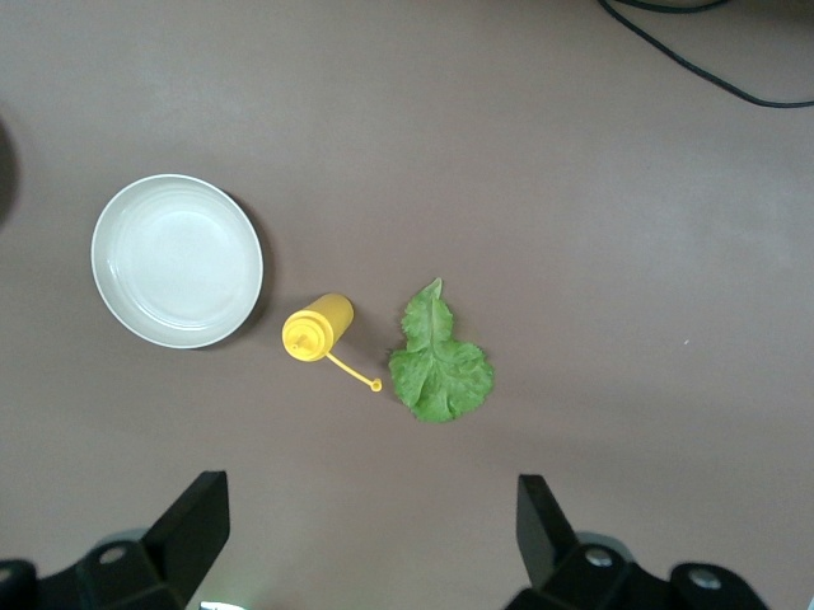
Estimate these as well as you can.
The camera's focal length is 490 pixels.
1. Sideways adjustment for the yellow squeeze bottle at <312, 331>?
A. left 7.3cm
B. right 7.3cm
A
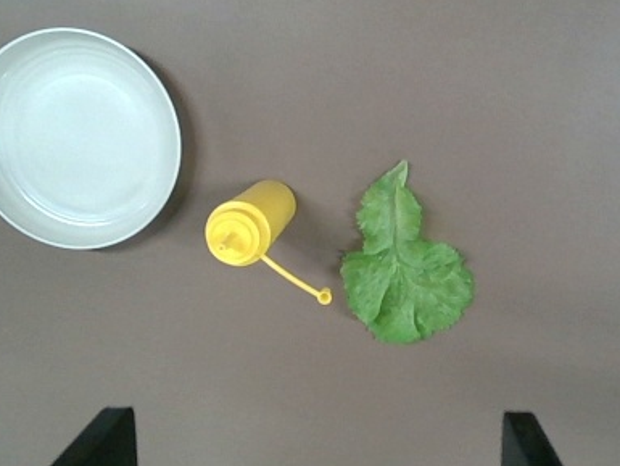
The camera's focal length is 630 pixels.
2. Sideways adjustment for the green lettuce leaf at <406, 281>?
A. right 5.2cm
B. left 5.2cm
A
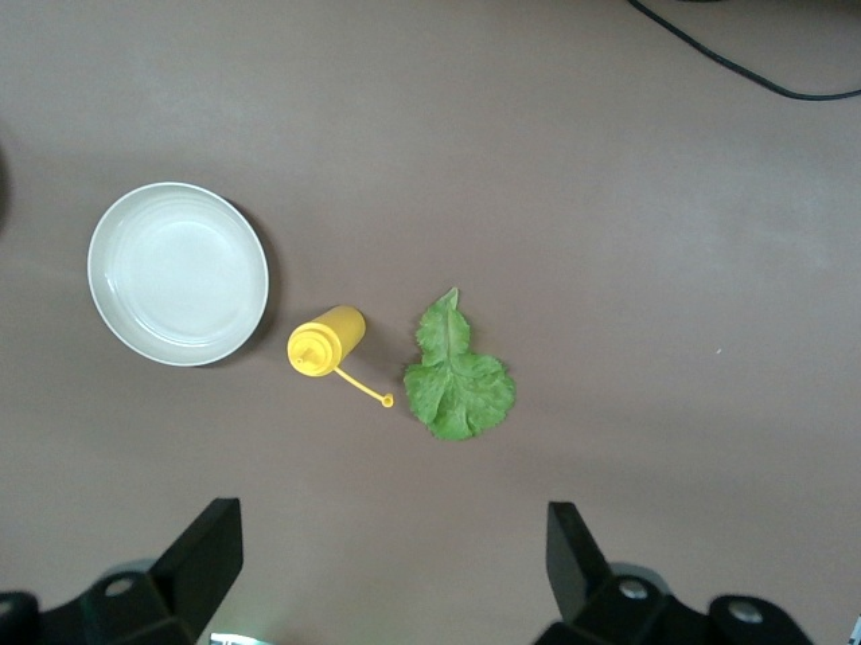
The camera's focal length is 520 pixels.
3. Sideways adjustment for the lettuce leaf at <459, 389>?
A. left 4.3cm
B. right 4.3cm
B
